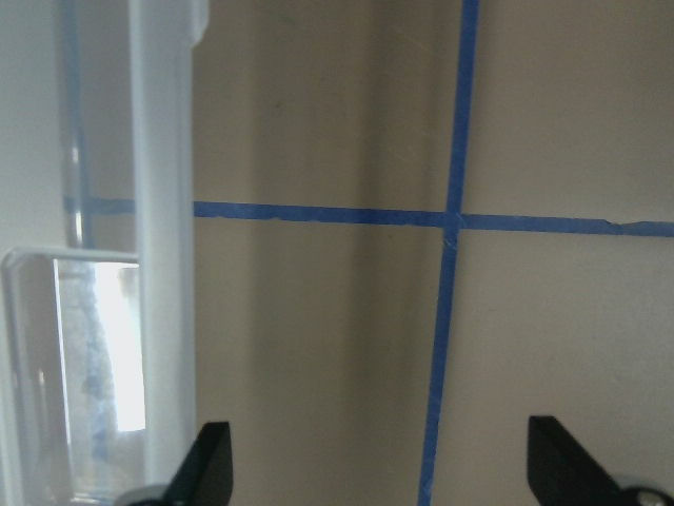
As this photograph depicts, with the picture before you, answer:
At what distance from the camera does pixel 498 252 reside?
0.325 m

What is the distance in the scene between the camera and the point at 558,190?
1.037 feet

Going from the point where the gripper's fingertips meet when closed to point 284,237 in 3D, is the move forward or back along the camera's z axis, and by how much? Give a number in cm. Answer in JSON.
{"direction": "forward", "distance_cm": 15.8}

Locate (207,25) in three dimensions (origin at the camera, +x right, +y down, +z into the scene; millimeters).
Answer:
(-76, -134, 286)

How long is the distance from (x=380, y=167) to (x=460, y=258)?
8.1 cm

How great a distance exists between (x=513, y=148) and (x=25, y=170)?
303 mm

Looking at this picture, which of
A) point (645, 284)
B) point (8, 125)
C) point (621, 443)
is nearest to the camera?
point (8, 125)

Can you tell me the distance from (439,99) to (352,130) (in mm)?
57

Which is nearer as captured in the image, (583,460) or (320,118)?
(583,460)

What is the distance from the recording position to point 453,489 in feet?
1.213

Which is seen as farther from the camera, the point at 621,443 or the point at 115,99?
the point at 621,443

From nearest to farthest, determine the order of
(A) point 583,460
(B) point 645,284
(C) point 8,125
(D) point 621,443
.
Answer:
(A) point 583,460 → (C) point 8,125 → (B) point 645,284 → (D) point 621,443

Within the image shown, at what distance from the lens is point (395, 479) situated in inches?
14.40

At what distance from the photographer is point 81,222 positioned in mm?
309

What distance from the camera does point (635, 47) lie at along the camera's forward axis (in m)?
0.296

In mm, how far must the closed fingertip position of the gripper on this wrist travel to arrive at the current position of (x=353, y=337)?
177

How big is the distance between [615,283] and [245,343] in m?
0.256

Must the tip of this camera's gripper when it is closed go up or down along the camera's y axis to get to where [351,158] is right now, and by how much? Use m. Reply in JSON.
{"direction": "up", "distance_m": 0.118}

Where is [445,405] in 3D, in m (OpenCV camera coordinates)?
(0.077, 0.108, 0.352)

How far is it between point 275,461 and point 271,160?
21.7cm

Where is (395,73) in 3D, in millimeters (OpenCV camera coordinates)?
(35, -110, 296)

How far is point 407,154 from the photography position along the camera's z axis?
308mm

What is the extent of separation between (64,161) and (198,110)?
8.9 centimetres

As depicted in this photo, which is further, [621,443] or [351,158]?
[621,443]

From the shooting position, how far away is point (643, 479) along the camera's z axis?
1.218ft

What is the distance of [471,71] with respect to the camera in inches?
11.68

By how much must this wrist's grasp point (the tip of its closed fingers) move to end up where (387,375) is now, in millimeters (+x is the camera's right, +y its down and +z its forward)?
(22, 28, 184)
